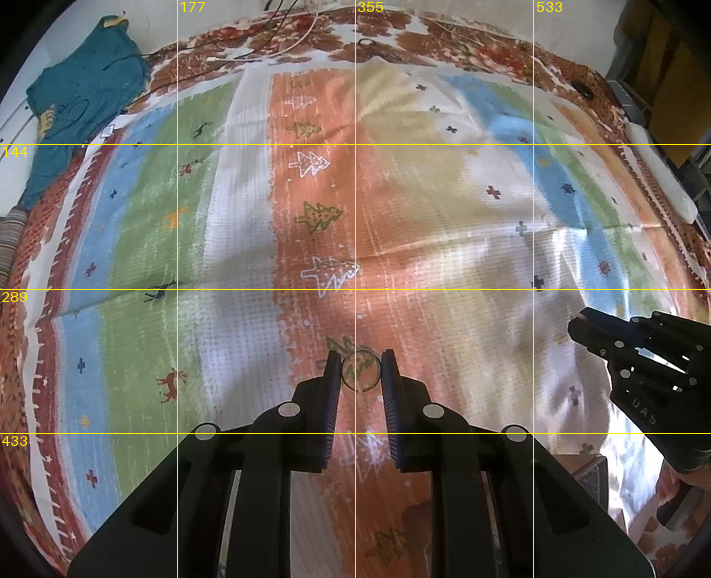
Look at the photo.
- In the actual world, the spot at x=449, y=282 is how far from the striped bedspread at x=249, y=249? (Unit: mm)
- Around 168 millimeters
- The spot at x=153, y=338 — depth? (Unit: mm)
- Around 171 millimeters
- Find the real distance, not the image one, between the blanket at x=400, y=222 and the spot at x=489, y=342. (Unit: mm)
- Around 125 millimeters
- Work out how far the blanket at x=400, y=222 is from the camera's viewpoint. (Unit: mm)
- Around 229 millimeters
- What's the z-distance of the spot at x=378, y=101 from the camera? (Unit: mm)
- Around 313 millimeters
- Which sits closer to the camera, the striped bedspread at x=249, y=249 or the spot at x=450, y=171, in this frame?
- The striped bedspread at x=249, y=249
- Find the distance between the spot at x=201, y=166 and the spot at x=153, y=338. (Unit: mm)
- Around 195 millimeters
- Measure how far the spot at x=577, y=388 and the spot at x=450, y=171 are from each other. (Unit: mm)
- Around 256 millimeters
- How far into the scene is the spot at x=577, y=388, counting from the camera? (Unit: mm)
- Around 182 millimeters
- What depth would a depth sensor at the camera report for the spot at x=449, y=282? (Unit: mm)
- Around 216 millimeters
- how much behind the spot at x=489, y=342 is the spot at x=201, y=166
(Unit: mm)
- Around 46 millimeters
